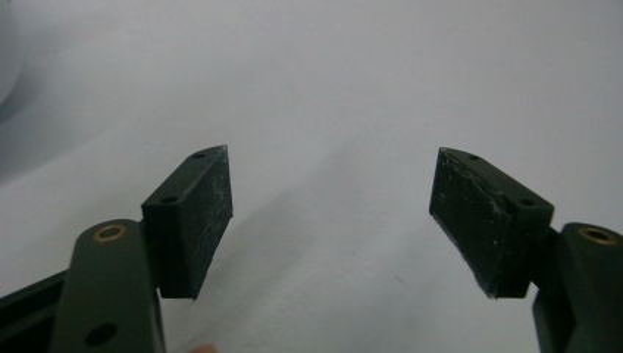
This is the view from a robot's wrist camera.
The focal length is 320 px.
Input: Is the point at column 275, row 133 nearer to the camera than the point at column 382, row 294, or the other way round?
Output: The point at column 382, row 294, by the look of it.
Input: Which is nearest the camera out of the point at column 425, row 33 and the point at column 301, row 297?
Output: the point at column 301, row 297
Input: Tell me the distance from the viewpoint to the point at column 153, row 55. In cm, please.
Output: Around 16.5cm.
Input: Camera-to-point at column 299, row 287 range (cm)?
Output: It's 12.9cm away.
Input: Looking at this photo, what's the depth of the point at column 429, row 46 (cm)?
Output: 21.0cm.
